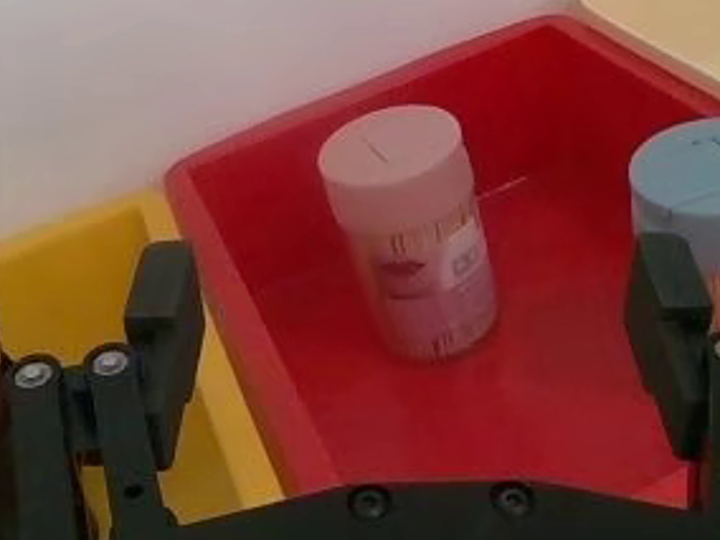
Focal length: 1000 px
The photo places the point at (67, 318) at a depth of 38.6 cm.
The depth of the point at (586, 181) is 44.0 cm.
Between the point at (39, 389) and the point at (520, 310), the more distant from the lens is the point at (520, 310).
